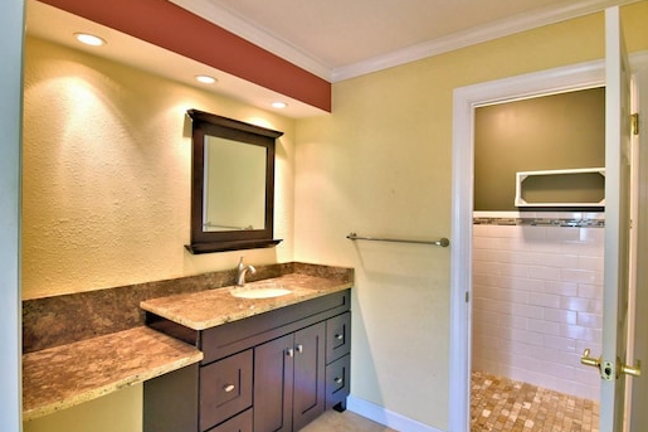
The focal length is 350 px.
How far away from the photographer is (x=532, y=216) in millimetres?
2905

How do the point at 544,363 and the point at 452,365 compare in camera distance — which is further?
the point at 544,363

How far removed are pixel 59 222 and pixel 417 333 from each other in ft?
6.62

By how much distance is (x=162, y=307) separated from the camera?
175 cm

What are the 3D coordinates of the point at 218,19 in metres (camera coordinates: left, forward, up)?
(0.54, 1.75, 0.99)

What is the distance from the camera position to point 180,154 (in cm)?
201

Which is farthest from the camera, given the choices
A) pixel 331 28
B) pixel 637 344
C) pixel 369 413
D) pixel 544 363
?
pixel 544 363

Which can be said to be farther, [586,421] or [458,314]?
[586,421]

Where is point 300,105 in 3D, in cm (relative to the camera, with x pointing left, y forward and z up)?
(17, 237, 75)

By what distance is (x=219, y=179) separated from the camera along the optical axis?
87.4 inches

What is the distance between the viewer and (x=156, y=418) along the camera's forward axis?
1.79 meters

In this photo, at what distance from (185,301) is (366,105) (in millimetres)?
1689

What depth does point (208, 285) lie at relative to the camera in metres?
2.15

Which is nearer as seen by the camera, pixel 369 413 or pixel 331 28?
pixel 331 28

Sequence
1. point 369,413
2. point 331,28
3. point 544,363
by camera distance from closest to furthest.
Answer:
point 331,28 → point 369,413 → point 544,363

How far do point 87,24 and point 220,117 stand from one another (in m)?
0.86

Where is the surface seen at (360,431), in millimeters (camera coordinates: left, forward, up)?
(-230, 2261, -1380)

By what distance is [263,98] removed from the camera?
2244 millimetres

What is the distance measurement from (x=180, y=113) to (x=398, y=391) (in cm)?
218

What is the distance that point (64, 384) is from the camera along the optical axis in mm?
1248

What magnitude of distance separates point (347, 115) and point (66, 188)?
173 cm

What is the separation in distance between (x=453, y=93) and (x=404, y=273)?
112 cm

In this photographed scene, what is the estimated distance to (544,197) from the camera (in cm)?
288
